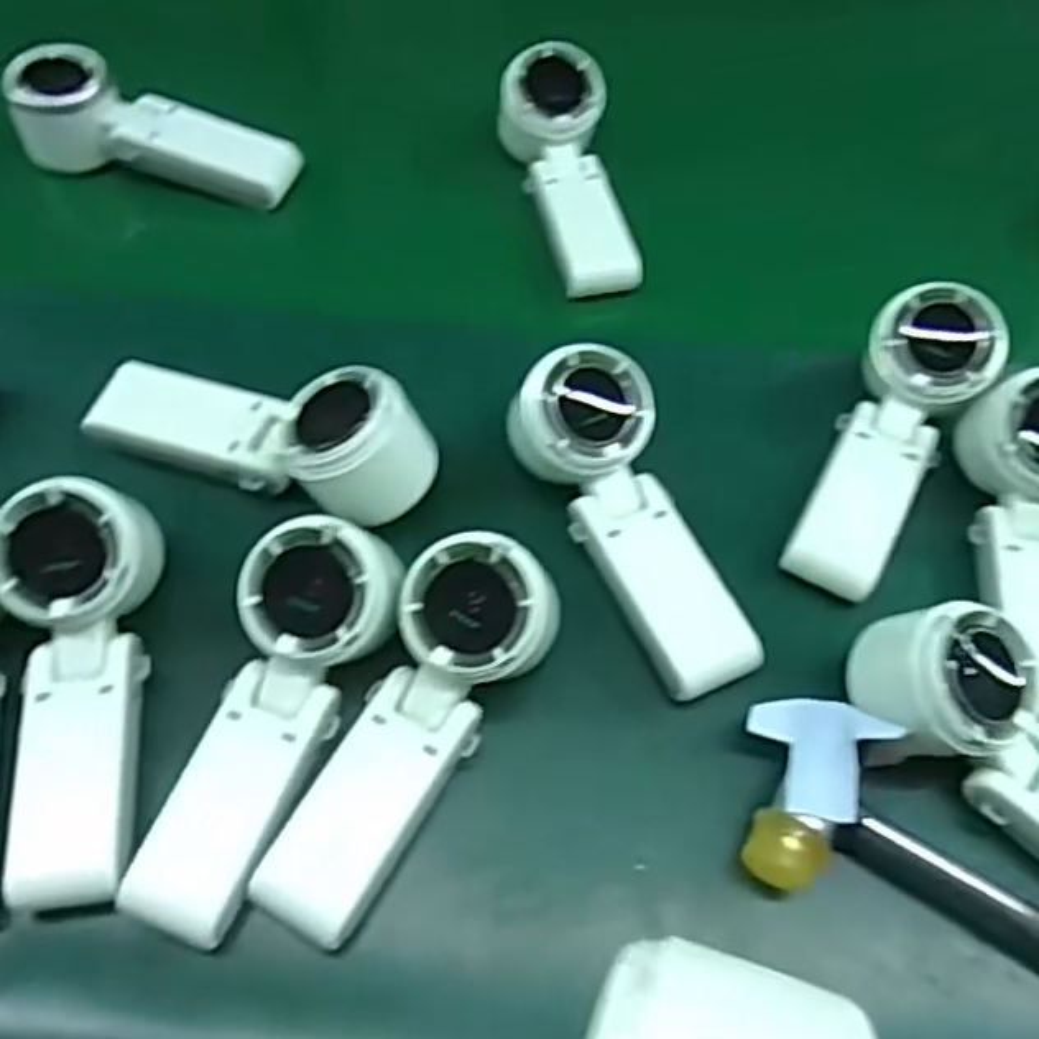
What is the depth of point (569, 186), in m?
0.546
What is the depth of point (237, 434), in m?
0.424
